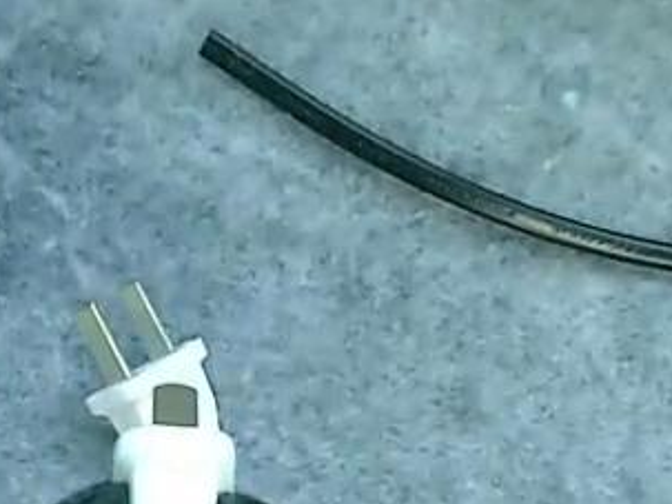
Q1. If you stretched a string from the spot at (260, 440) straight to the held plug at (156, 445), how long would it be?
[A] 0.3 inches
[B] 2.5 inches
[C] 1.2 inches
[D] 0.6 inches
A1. B

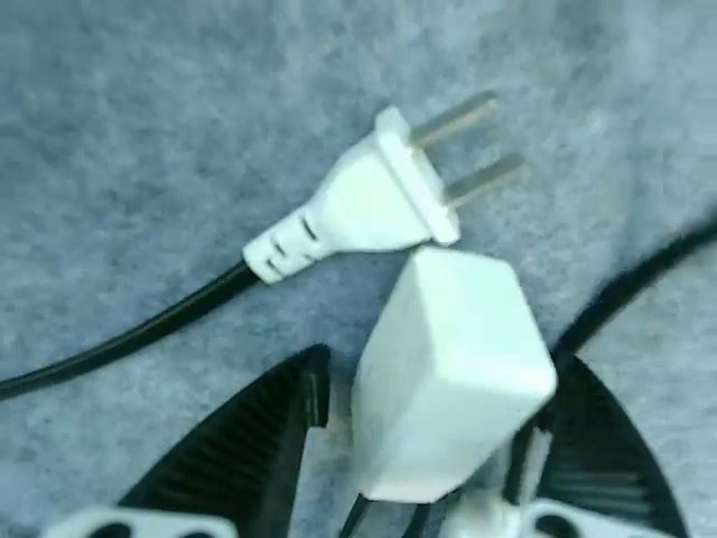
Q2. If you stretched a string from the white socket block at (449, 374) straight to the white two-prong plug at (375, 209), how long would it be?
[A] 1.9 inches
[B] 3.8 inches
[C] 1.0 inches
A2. C

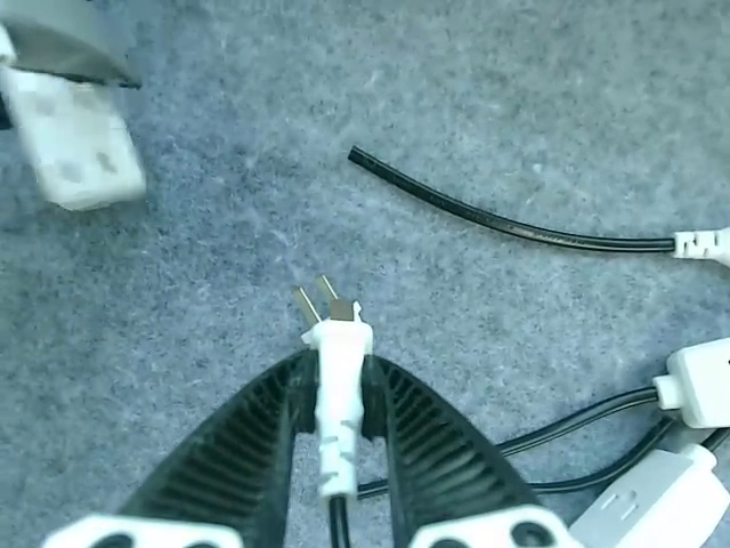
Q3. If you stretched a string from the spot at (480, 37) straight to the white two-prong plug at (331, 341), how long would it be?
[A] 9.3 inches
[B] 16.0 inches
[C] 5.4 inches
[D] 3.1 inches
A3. C

